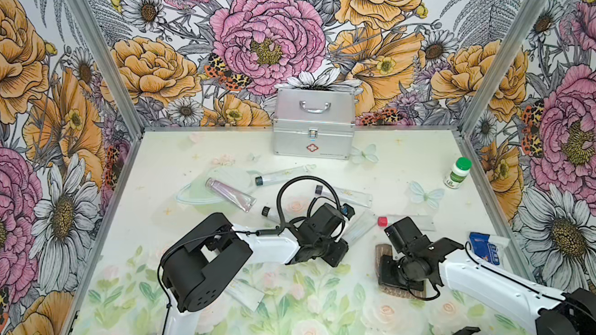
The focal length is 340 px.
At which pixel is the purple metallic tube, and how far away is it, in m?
(239, 199), 1.040 m
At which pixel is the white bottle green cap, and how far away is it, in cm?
(460, 170), 101.1 cm
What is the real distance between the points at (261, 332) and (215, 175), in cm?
49.8
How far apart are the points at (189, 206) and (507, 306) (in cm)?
81.8
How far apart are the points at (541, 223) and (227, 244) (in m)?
0.85
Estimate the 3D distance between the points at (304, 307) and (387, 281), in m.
0.22
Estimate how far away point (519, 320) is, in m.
0.49
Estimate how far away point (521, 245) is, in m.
1.00
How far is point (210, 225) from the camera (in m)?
0.55
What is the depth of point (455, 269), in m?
0.58
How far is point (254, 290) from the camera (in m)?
0.87
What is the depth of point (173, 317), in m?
0.56
